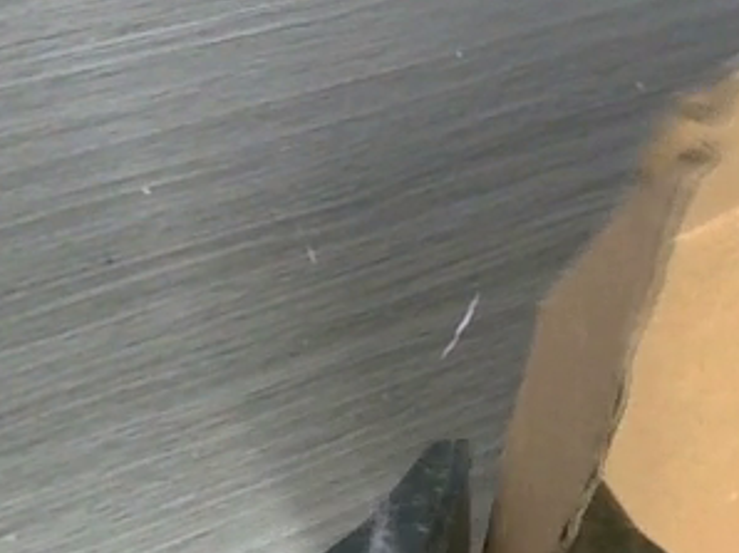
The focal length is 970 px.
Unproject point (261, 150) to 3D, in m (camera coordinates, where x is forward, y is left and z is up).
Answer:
(0.331, 0.034, 0.041)

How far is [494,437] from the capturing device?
33.5 centimetres

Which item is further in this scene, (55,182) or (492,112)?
(492,112)

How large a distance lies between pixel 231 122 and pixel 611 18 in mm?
143

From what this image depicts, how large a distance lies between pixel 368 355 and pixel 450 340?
2.9cm

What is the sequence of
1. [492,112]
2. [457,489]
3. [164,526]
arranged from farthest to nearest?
[492,112], [164,526], [457,489]

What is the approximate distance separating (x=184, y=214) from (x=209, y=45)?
0.06m

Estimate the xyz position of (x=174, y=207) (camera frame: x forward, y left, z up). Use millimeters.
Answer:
(325, 61, 22)

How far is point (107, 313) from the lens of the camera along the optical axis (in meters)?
0.32

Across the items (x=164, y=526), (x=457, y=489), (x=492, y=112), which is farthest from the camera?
(x=492, y=112)

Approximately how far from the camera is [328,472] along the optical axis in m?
0.33

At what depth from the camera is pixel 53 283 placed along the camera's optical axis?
318 mm

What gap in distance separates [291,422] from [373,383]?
0.098 ft

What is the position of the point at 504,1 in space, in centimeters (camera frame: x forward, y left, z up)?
(35.0, -4.9, 9.8)

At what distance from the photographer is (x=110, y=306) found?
31.9 cm

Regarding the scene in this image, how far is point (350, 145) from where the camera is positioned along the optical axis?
33.6 centimetres

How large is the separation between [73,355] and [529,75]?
7.09 inches

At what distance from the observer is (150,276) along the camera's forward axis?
0.32 meters

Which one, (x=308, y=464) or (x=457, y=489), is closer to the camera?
(x=457, y=489)

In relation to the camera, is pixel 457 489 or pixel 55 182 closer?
pixel 457 489

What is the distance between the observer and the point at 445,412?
33.3 cm

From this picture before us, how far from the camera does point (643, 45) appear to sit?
0.36m

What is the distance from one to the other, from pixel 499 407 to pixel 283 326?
0.08m
